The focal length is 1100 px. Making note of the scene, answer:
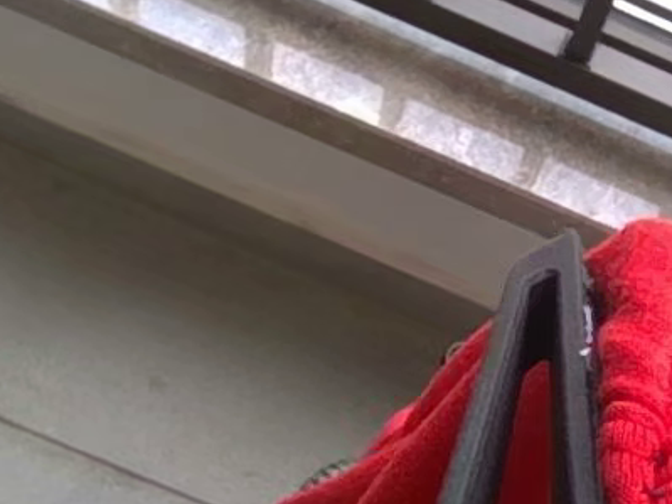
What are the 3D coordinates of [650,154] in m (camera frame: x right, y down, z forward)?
(0.251, -0.078, 0.852)

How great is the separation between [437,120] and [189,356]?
342 mm

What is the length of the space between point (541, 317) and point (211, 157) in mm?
866

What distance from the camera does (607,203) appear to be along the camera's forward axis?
0.822m

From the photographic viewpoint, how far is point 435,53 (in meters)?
0.881

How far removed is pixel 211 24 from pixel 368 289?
0.302 meters

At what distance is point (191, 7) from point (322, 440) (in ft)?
1.280

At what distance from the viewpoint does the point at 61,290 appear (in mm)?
1054

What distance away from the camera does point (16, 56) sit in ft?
3.236

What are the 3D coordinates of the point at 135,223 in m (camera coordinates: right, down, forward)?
(-0.186, -0.026, 1.093)

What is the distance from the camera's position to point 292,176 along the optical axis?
949 millimetres

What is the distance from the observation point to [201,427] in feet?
3.279

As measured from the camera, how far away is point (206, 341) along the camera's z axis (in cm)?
104.0

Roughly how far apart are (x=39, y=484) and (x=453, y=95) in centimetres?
47.9

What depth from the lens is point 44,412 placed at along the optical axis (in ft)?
3.270

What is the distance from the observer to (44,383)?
1.009 meters

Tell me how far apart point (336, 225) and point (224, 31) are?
0.201 metres

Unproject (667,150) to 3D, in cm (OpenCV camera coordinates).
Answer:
(26.7, -8.2, 85.6)
